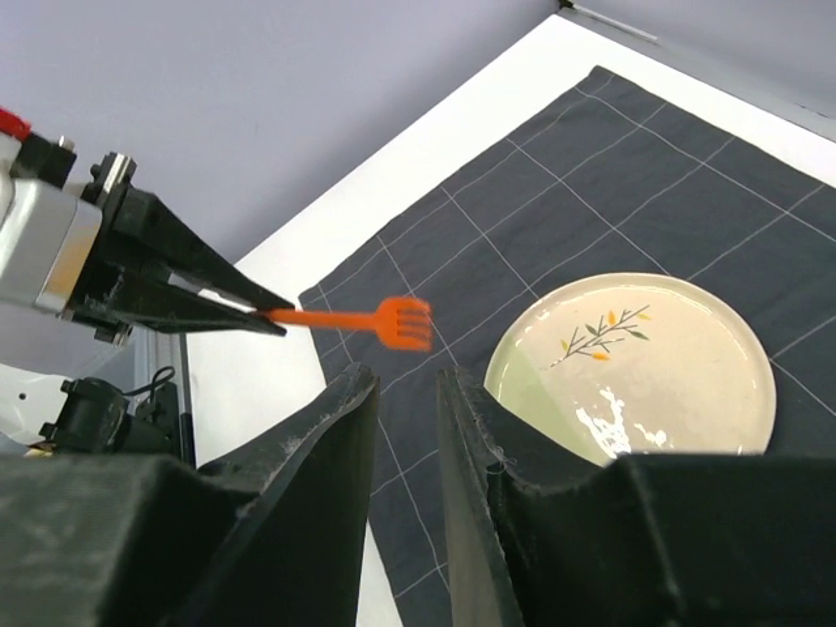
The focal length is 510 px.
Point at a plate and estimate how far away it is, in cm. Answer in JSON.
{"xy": [619, 365], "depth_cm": 40.5}
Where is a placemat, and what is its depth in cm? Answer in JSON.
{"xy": [614, 182], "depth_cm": 50.4}
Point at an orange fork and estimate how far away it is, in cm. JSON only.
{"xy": [401, 323], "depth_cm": 23.1}
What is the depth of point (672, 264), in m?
0.432
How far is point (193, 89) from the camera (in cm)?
65.8
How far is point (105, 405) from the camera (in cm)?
55.0
